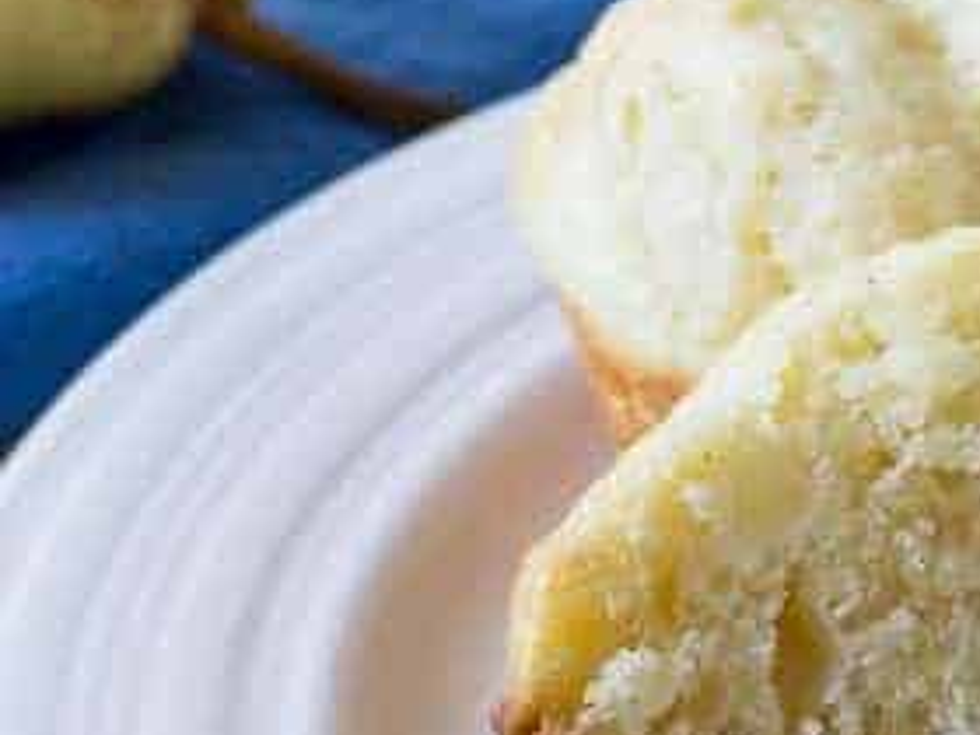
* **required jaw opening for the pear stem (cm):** 0.4
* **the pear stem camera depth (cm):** 59.6
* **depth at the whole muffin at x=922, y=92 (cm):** 52.5
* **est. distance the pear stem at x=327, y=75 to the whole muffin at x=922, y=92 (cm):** 9.1
